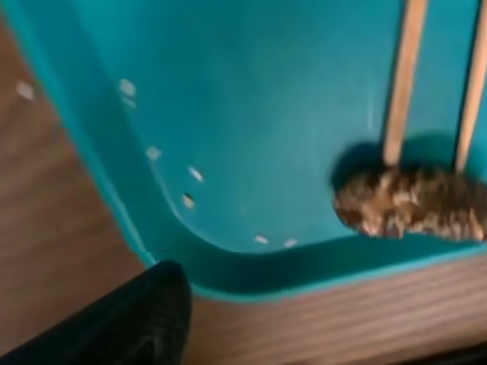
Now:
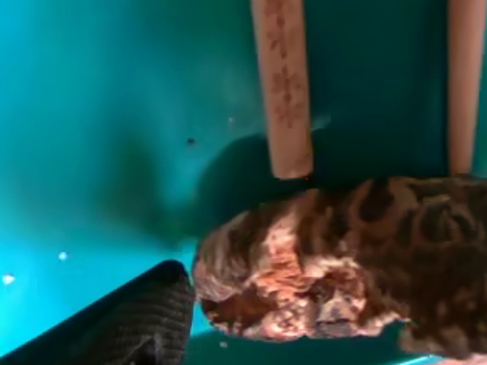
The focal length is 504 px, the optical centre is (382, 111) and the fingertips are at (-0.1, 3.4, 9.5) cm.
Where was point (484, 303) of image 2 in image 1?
[468, 219]
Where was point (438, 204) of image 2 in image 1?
[451, 182]
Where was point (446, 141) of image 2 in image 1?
[455, 158]
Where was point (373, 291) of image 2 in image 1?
[421, 211]
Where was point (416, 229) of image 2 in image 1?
[445, 189]
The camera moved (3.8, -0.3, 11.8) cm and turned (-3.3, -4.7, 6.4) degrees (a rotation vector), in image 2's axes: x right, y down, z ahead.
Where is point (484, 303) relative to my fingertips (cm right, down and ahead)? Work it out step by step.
In image 1: (468, 219)
Lens distortion: small
Without the rotation = (468, 219) rotated by (3.3, 4.7, -6.4) degrees = (520, 178)
Disparity in y = 178 - 303 = -125 px
Pixels from centre = 178 - 111 = 67 px
Depth = (focal length · move down - pixels from centre · move ahead) / disparity = (504 · (-0.3) - 67 · 11.8) / (-125) = (-151.2 - 790.6) / (-125) = -941.8 / (-125) = 7.5 cm
Right of the camera = (x - centre x) · depth / focal length = (484 - 382) · 7.5 / 504 = 1.5 cm
Down from the camera = (y - centre y) · depth / focal length = (303 - 111) · 7.5 / 504 = 2.9 cm
Offset = (right, down, depth) - fingertips = (1.5, 2.9, 7.5) - (-0.1, 3.4, 9.5) = (1.6, -0.5, -2.0) cm
If I closed now, would that point be between the fingertips? maybe
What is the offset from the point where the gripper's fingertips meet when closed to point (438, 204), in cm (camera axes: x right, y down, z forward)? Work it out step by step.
In image 1: (451, 182)
Lens distortion: small
Without the rotation = (451, 182) rotated by (3.3, 4.7, -6.4) degrees = (499, 143)
Disparity in x = 499 - 438 = 61 px
Pixels from centre = 499 - 382 = 117 px
Depth = (focal length · move right - pixels from centre · move ahead) / disparity = (504 · 3.8 - 117 · 11.8) / 61 = (1915.2 - 1380.6) / 61 = 534.6 / 61 = 8.8 cm
Right of the camera = (x - centre x) · depth / focal length = (438 - 382) · 8.8 / 504 = 1.0 cm
Down from the camera = (y - centre y) · depth / focal length = (204 - 111) · 8.8 / 504 = 1.6 cm
Offset = (right, down, depth) - fingertips = (1.0, 1.6, 8.8) - (-0.1, 3.4, 9.5) = (1.1, -1.8, -0.7) cm
If I closed now, would that point be between the fingertips? no
